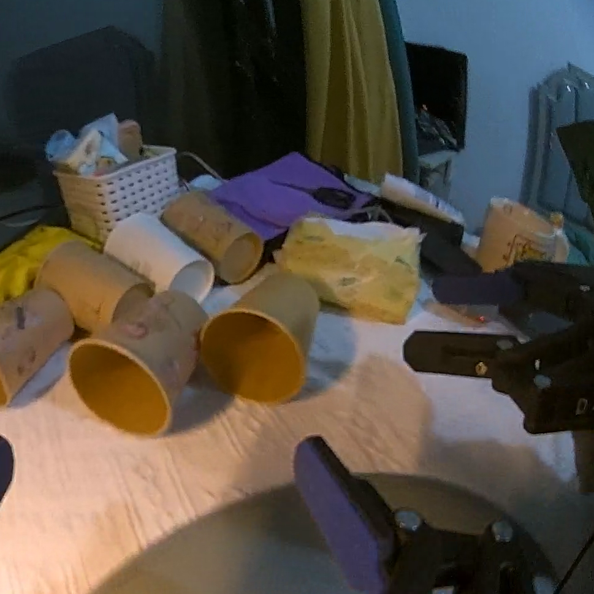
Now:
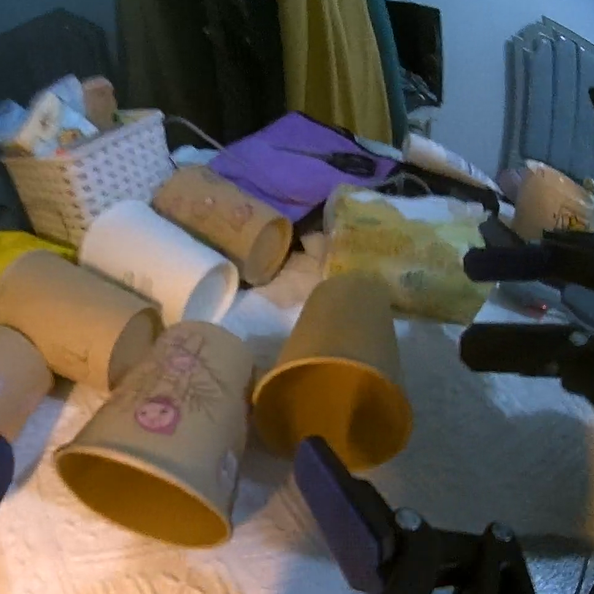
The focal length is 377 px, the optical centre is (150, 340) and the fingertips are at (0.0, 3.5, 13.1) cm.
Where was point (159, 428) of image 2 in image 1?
[133, 335]
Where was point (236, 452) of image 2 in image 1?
[182, 365]
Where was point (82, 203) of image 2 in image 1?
[110, 212]
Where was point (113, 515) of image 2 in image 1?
[98, 408]
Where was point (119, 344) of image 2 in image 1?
[121, 302]
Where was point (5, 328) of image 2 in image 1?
[45, 289]
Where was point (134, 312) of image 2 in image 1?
[134, 283]
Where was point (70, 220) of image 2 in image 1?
[100, 223]
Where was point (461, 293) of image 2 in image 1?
[387, 296]
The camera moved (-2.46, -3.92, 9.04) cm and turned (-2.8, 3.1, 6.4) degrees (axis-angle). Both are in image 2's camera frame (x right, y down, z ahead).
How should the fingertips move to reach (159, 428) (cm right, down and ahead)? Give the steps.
Same point in image 1: (133, 335)
Lens distortion: small
Corrected for the turn = (133, 335) rotated by (2.8, -3.1, -6.4) degrees = (111, 320)
Parallax in y = 320 - 428 = -108 px
Pixels from centre = 320 - 340 = -20 px
Depth = (focal length * move down - pixels from centre * move ahead) / parallax = (377 * (-3.92) - (-20) * 9.04) / (-108) = (-1477.84 - (-180.8)) / (-108) = -1297.04 / (-108) = 12.0 cm
Right of the camera = (x - centre x) * depth / focal length = (159 - 150) * 12.0 / 377 = 0.3 cm
Down from the camera = (y - centre y) * depth / focal length = (428 - 340) * 12.0 / 377 = 2.8 cm
Offset = (right, down, depth) - fingertips = (0.3, 2.8, 12.0) - (0.0, 3.5, 13.1) = (0.3, -0.7, -1.1) cm
Between the fingers? yes
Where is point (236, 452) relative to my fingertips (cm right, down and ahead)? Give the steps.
Same point in image 1: (182, 365)
Lens distortion: small
Corrected for the turn = (182, 365) rotated by (2.8, -3.1, -6.4) degrees = (163, 344)
Parallax in y = 344 - 452 = -108 px
Pixels from centre = 344 - 340 = 4 px
Depth = (focal length * move down - pixels from centre * move ahead) / parallax = (377 * (-3.92) - 4 * 9.04) / (-108) = (-1477.84 - 36.16) / (-108) = -1514 / (-108) = 14.0 cm
Right of the camera ≈ 3.4 cm
Down from the camera ≈ 4.4 cm
Offset = (right, down, depth) - fingertips = (3.4, 4.4, 14.0) - (0.0, 3.5, 13.1) = (3.4, 0.9, 0.9) cm
Between the fingers? maybe
